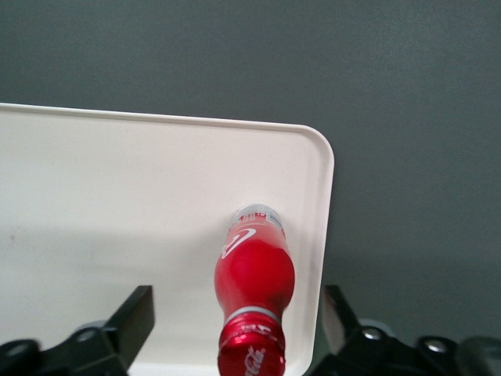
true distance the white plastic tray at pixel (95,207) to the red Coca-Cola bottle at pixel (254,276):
0.206 meters
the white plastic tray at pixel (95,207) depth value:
0.292 meters
